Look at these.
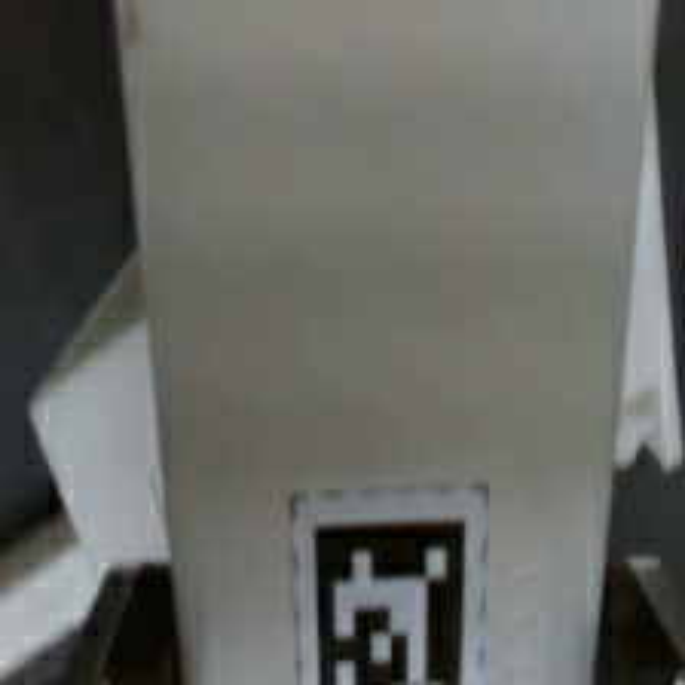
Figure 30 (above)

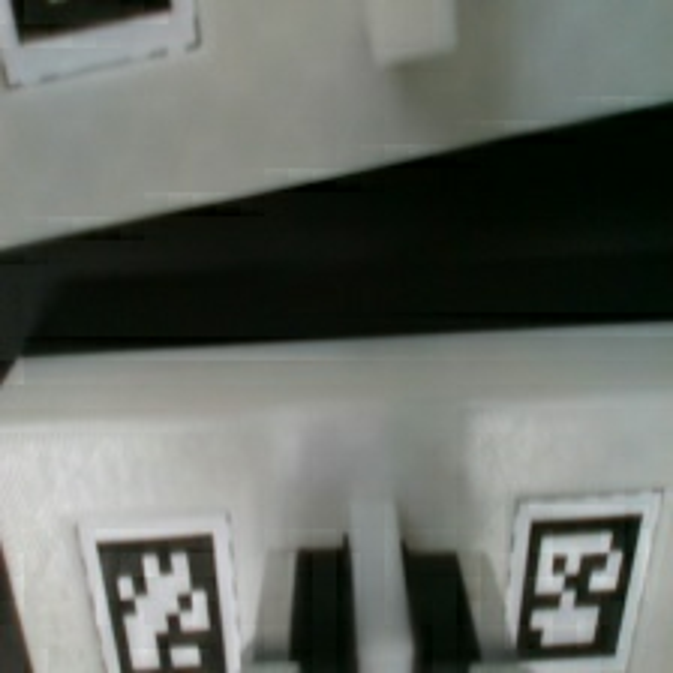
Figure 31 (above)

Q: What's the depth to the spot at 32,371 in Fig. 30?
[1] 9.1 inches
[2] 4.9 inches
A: 1
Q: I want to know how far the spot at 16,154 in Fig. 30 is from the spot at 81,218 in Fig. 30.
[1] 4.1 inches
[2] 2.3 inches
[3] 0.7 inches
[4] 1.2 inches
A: 4
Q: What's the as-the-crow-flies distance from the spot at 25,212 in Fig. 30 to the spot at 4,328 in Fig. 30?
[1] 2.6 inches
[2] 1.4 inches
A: 2
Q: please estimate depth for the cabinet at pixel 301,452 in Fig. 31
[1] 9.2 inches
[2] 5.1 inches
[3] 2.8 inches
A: 3
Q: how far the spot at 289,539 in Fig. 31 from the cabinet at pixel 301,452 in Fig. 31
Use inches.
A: 0.4 inches
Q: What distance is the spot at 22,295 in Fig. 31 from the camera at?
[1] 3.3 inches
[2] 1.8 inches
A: 1
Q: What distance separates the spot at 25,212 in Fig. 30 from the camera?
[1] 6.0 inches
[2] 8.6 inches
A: 2
